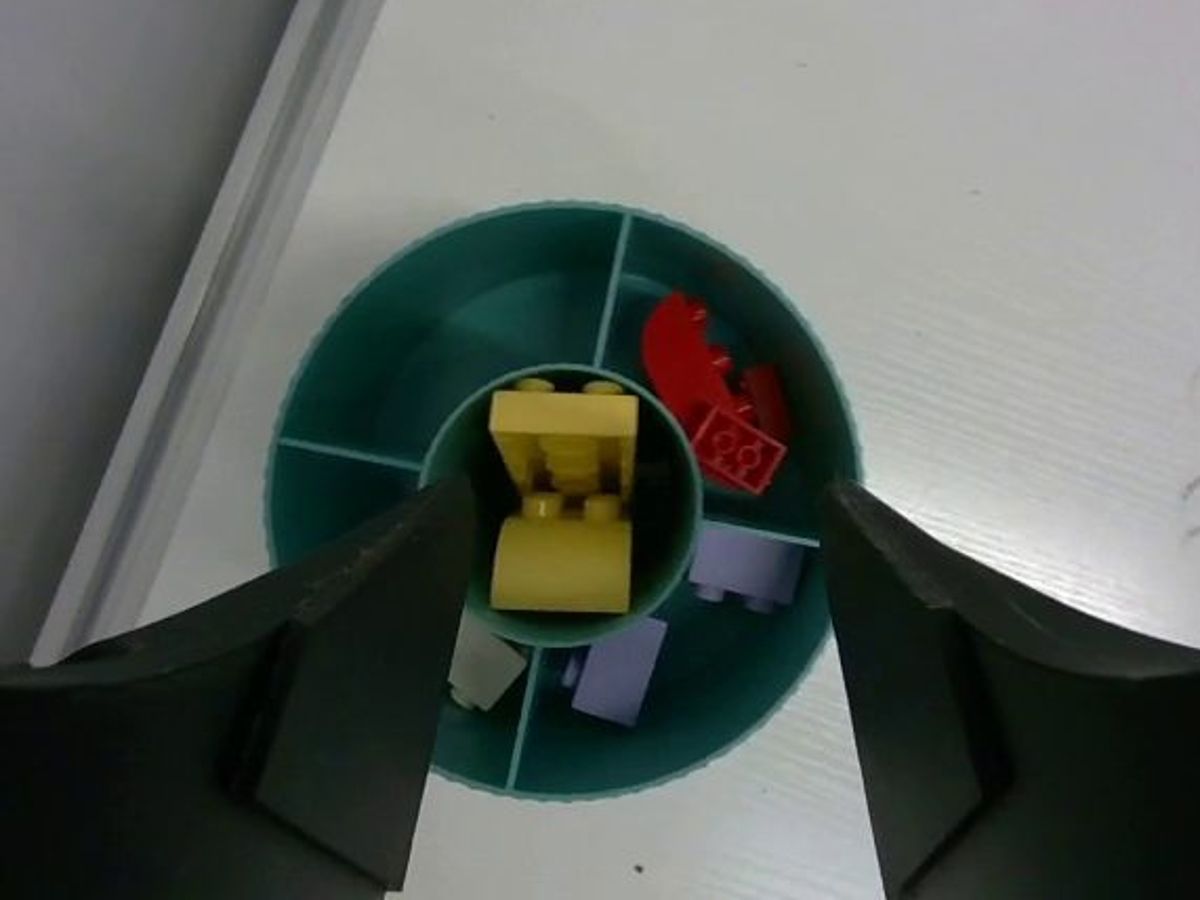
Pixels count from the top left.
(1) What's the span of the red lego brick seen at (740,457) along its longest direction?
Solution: roughly 26 mm
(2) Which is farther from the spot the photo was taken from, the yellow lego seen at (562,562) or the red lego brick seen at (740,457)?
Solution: the red lego brick
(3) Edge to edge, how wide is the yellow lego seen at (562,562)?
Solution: roughly 31 mm
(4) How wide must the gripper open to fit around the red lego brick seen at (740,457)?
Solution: roughly 18 mm
